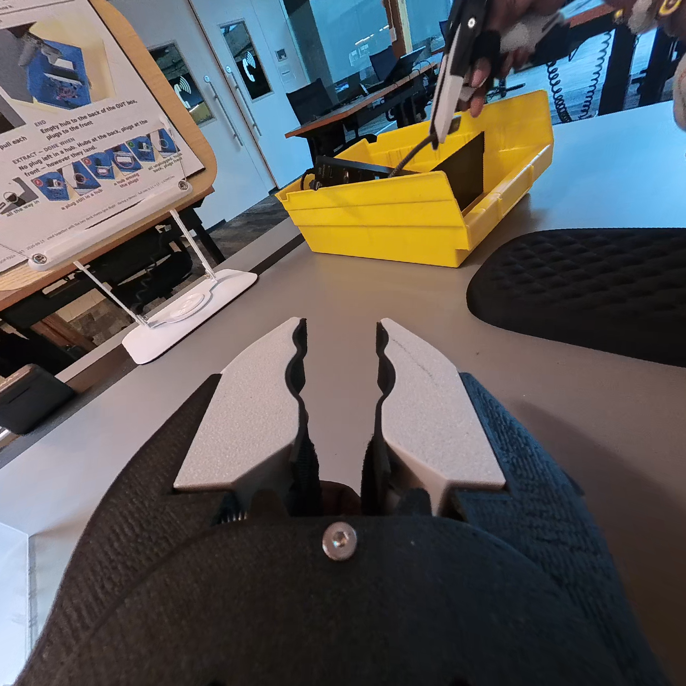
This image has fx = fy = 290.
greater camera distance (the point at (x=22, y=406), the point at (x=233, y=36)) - the point at (x=233, y=36)
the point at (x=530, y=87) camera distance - 3698 mm
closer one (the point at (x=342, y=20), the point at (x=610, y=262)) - the point at (x=610, y=262)
